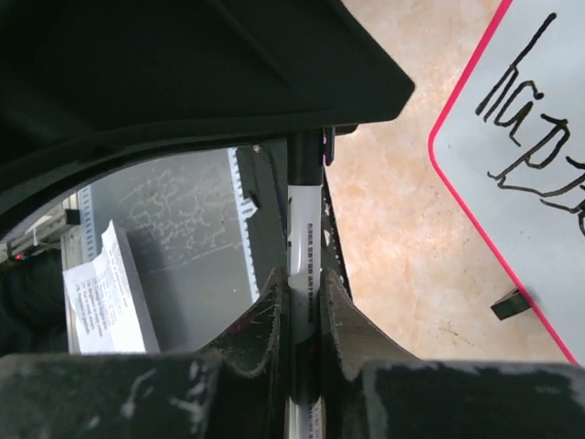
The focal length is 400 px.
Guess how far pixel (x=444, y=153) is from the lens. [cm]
In camera coordinates, pixel (x=444, y=153) has a depth of 31.2 centimetres.
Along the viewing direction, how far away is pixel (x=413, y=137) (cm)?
The range from the camera to pixel (x=413, y=137) is 37.4 centimetres.
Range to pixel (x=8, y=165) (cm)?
Pixel (x=8, y=165) has a depth from the camera of 7.5 centimetres.
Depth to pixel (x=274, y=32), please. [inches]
Pixel (x=274, y=32) lies at roughly 3.8 inches from the camera.
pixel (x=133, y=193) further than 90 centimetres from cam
No
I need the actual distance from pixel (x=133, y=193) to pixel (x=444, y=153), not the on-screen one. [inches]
Pixel (x=444, y=153) lies at a distance from pixel (x=133, y=193) of about 19.6 inches.
